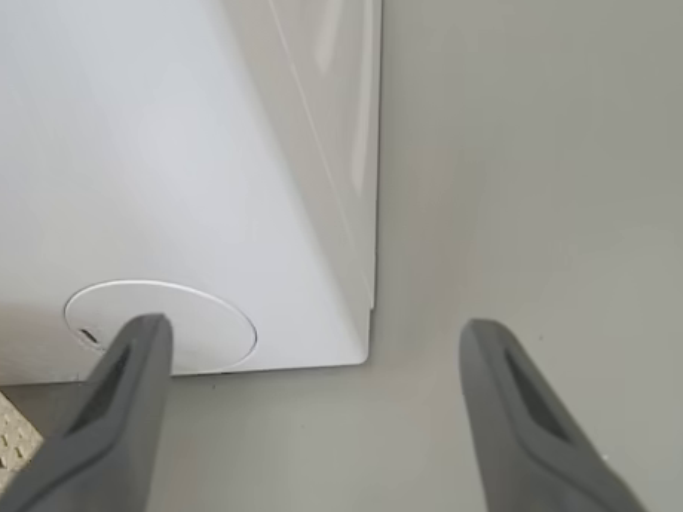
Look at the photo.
[request] closer to camera: pixel (244, 374) or pixel (72, 282)? Answer in a sentence.
[reply] It's pixel (72, 282).
[request] Give me the depth of pixel (149, 248). Answer in a sentence.
[reply] I'd say 34.5 cm.
[request] What is the distance between the camera and pixel (622, 85)? Answer in a sentence.
[reply] Its depth is about 53.4 cm.
[request] Quick one: depth of pixel (608, 82)? Tell me briefly.
[reply] Depth: 53.9 cm.
[request] how far away is pixel (429, 109) from pixel (296, 244)
Tell me briefly.
[reply] About 26.8 cm.
